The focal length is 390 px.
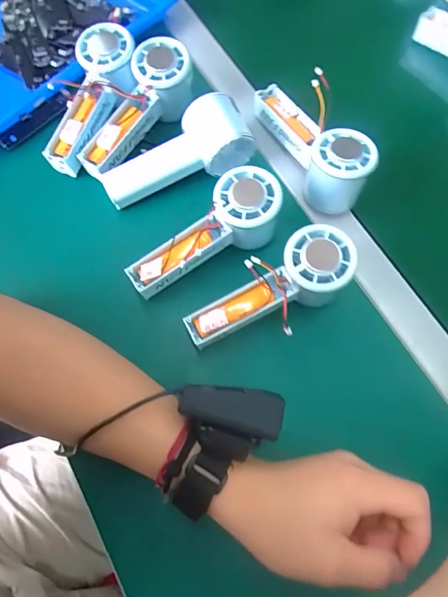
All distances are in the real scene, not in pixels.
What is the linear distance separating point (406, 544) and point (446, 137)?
543 millimetres

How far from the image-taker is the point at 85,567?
45.3cm

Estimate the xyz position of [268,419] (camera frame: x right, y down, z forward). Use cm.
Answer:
(2.9, 8.0, 26.0)

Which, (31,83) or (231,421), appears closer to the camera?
(231,421)

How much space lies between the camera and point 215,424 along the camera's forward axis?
0.841 ft

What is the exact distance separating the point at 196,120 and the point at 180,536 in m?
0.356

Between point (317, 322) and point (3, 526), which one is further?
point (3, 526)

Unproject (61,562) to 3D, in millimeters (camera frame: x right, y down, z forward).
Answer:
(-182, 294, 438)

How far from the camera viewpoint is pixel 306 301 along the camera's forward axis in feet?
1.183

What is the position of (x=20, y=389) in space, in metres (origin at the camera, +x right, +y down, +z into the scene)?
(-0.139, 0.062, 0.267)

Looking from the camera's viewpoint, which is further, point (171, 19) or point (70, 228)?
point (171, 19)

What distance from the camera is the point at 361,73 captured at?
3.386 feet

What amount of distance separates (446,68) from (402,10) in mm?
288

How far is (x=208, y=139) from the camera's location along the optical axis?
0.376 m

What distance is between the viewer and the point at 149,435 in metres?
0.270

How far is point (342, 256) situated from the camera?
0.315 meters

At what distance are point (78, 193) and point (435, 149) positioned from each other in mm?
525

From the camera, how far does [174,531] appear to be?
29.2 cm

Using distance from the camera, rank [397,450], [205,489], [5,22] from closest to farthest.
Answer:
1. [205,489]
2. [397,450]
3. [5,22]

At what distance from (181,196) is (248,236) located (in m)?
0.100

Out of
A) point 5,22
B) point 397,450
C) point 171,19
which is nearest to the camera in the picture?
point 397,450

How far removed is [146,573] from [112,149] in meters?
0.364

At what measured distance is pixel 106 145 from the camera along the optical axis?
0.383 metres
